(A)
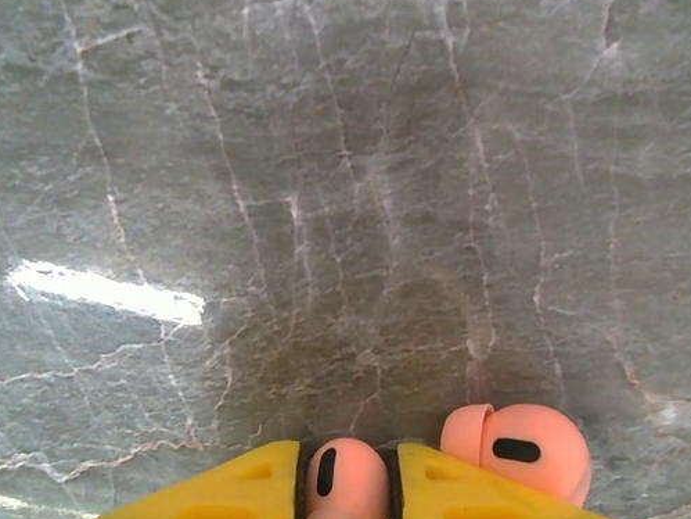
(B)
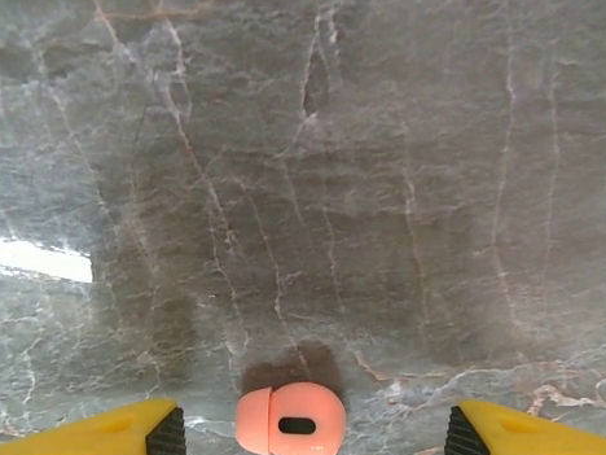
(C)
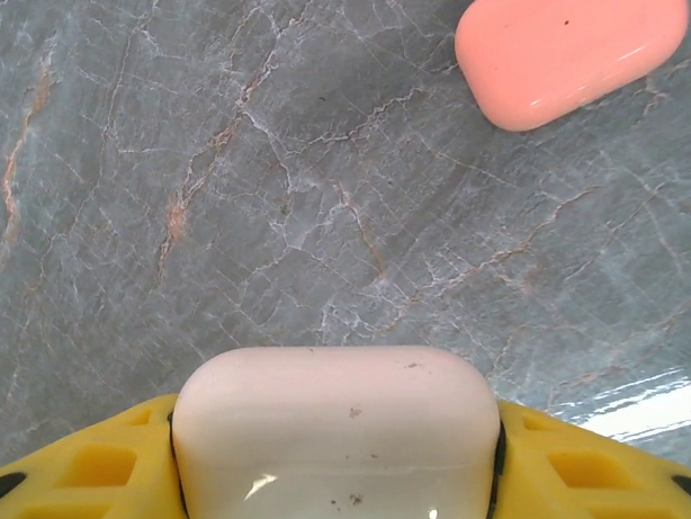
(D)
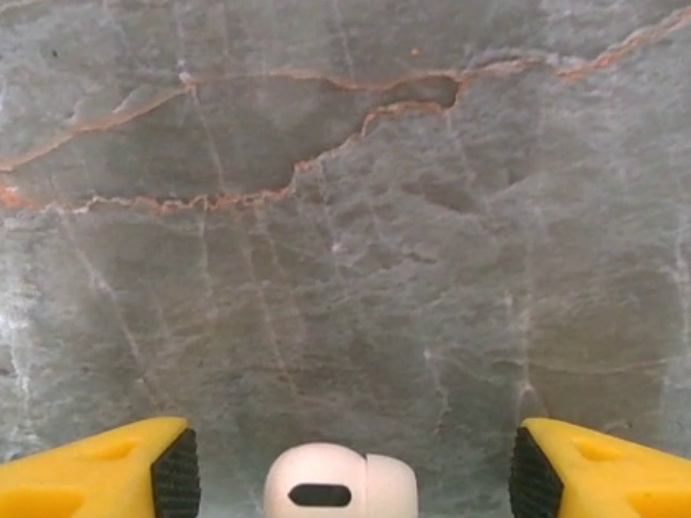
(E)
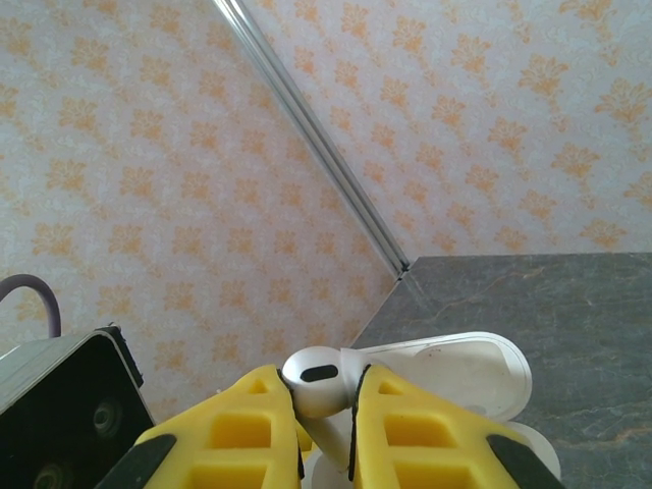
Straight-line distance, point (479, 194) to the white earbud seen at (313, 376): 64 cm.
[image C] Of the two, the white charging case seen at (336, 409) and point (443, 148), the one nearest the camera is the white charging case seen at (336, 409).
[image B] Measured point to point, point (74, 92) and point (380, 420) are 9 cm apart.
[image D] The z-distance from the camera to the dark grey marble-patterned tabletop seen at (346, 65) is 8 cm.
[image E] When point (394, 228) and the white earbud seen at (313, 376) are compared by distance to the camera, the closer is the white earbud seen at (313, 376).
